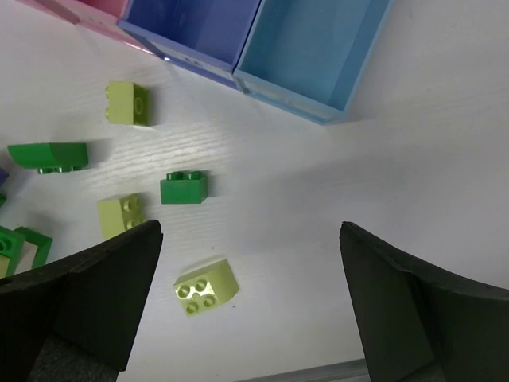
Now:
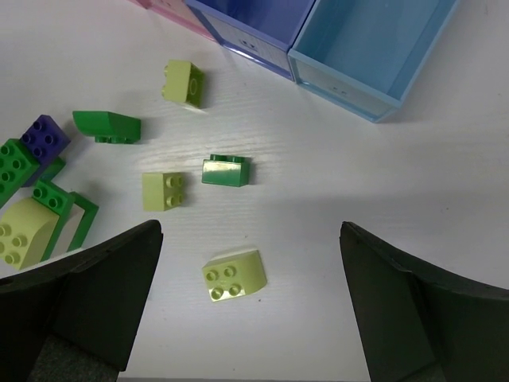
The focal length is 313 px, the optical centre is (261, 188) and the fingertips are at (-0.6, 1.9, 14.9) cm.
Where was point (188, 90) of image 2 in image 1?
[134, 111]
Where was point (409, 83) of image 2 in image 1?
[350, 95]
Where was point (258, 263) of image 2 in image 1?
[227, 272]
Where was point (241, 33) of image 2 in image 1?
[185, 55]
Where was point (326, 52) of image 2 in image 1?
[268, 64]
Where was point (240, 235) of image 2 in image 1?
[207, 248]
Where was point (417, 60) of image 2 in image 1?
[354, 70]
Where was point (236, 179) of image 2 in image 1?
[196, 194]
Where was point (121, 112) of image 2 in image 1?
[63, 139]
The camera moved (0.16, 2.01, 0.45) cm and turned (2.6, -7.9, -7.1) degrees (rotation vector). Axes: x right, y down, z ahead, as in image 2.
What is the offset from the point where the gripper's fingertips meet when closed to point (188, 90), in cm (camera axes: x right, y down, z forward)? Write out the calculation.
Match in image 1: (134, 111)
Lens distortion: small
Without the rotation = (134, 111) rotated by (-2.6, 7.9, 7.1) degrees = (192, 117)
Shift in y = 117 − 90 = 27 px
Pixels from centre = 117 − 188 = -71 px
Depth = (focal length × move down − pixels from centre × move ahead) / shift = (313 × 2.01 − (-71) × 0.45) / 27 = (629.13 − (-31.95)) / 27 = 661.08 / 27 = 24.5 cm
Right of the camera = (x − centre x) × depth / focal length = (188 − 261) × 24.5 / 313 = -5.7 cm
Down from the camera = (y − centre y) × depth / focal length = (90 − 188) × 24.5 / 313 = -7.7 cm
From the fingertips = (right, down, depth) − fingertips = (-5.7, -7.7, 24.5) − (-0.6, 1.9, 14.9) = (-5.1, -9.6, 9.6) cm
Between the fingers? no
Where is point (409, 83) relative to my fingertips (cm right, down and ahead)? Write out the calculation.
Match in image 1: (350, 95)
Lens distortion: small
Without the rotation = (350, 95) rotated by (-2.6, 7.9, 7.1) degrees = (408, 121)
Shift in y = 121 − 83 = 38 px
Pixels from centre = 121 − 188 = -67 px
Depth = (focal length × move down − pixels from centre × move ahead) / shift = (313 × 2.01 − (-67) × 0.45) / 38 = (629.13 − (-30.15)) / 38 = 659.28 / 38 = 17.3 cm
Right of the camera = (x − centre x) × depth / focal length = (409 − 261) × 17.3 / 313 = 8.2 cm
Down from the camera = (y − centre y) × depth / focal length = (83 − 188) × 17.3 / 313 = -5.8 cm
From the fingertips = (right, down, depth) − fingertips = (8.2, -5.8, 17.3) − (-0.6, 1.9, 14.9) = (8.8, -7.7, 2.4) cm
Between the fingers? no
